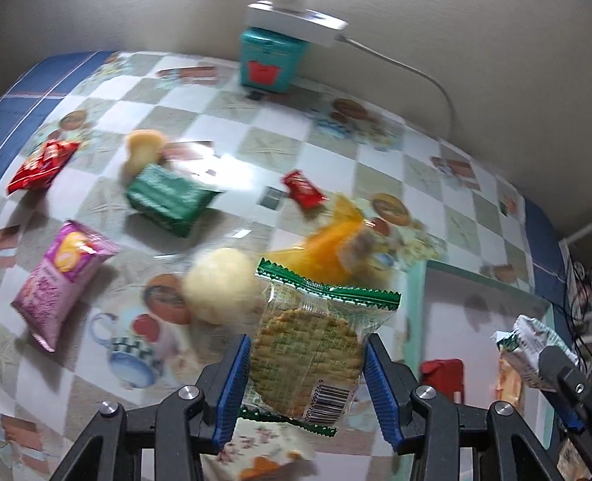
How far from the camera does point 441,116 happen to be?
37.7 cm

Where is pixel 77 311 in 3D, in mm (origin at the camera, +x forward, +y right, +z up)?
(175, -188, -54)

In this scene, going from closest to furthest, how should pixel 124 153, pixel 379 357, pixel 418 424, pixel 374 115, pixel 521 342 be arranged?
pixel 418 424
pixel 379 357
pixel 521 342
pixel 124 153
pixel 374 115

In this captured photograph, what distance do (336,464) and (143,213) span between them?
280 mm

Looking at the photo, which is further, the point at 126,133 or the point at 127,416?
the point at 126,133

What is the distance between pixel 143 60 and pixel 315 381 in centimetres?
49.9

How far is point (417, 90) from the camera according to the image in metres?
0.352

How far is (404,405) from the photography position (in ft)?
0.217

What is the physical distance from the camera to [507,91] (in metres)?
0.289

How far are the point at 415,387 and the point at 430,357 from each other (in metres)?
0.196

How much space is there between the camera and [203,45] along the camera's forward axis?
13.60 inches

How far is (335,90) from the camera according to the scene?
1.260ft

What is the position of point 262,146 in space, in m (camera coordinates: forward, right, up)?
(0.296, -0.038, 0.106)

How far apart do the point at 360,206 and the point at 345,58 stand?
239mm

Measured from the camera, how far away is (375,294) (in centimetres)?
12.0

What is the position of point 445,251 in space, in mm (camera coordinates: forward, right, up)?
(296, 178, -9)

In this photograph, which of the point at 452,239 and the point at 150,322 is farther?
the point at 452,239

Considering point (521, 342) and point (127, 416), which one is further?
point (521, 342)

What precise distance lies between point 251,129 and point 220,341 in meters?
0.234

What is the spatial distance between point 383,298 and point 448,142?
0.402m

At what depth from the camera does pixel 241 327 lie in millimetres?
177

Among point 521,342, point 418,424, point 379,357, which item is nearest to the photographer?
point 418,424

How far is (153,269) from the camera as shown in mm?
211
